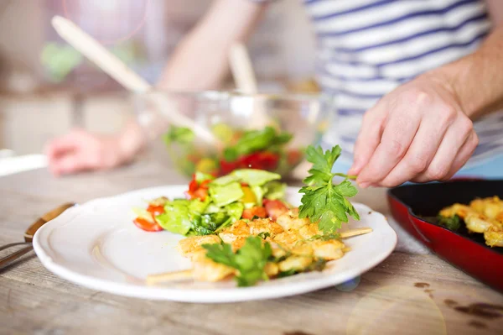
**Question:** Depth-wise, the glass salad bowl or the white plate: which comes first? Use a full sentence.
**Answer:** In this photo, of the glass salad bowl and the white plate, the one closer to the camera is the white plate.

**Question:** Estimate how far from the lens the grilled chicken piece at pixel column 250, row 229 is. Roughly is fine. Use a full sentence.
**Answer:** The depth of the grilled chicken piece at pixel column 250, row 229 is 547 millimeters.

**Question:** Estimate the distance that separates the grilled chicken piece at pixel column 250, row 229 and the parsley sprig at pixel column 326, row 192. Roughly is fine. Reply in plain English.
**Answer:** Straight-line distance, the grilled chicken piece at pixel column 250, row 229 to the parsley sprig at pixel column 326, row 192: 70 millimeters.

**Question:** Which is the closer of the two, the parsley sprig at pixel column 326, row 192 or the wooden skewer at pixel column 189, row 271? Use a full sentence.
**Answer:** Comparing the parsley sprig at pixel column 326, row 192 with the wooden skewer at pixel column 189, row 271, the nearer to the camera is the wooden skewer.

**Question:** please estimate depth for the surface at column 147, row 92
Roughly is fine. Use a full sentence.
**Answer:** The camera depth at the surface at column 147, row 92 is 823 millimeters.

